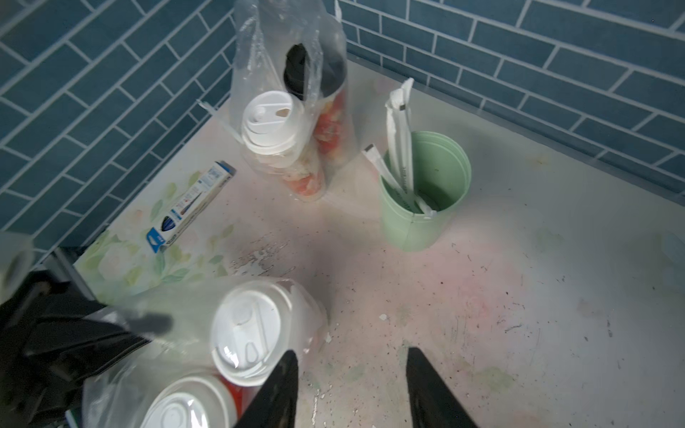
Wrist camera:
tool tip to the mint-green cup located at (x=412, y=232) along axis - 0.224 meters.
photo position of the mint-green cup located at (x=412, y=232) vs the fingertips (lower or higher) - Higher.
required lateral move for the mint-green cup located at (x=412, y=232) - Right.
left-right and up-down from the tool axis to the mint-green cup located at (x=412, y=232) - Right: 0.088 meters, down: 0.070 meters.
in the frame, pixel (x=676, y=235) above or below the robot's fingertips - Above.
